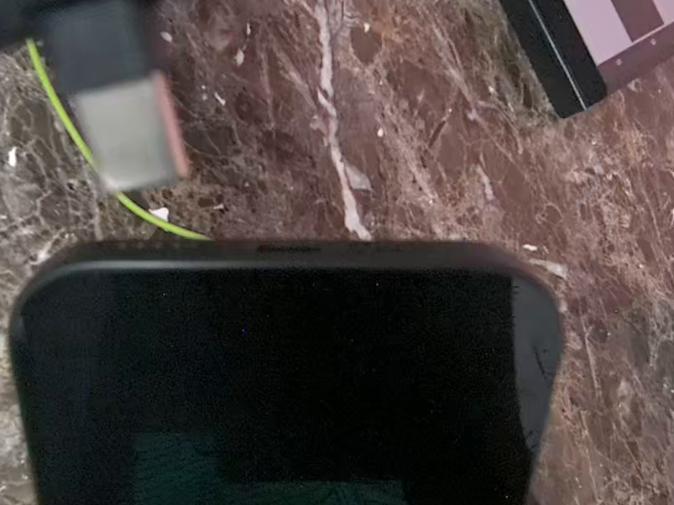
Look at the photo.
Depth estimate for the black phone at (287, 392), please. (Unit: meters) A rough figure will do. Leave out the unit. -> 0.07
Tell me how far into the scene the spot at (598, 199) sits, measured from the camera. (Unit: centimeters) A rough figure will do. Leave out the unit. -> 30
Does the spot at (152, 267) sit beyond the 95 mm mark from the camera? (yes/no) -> no
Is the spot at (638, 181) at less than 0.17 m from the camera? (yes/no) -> no
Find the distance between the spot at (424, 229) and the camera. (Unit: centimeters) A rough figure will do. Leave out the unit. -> 25
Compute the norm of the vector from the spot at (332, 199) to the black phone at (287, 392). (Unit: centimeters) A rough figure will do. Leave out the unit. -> 16
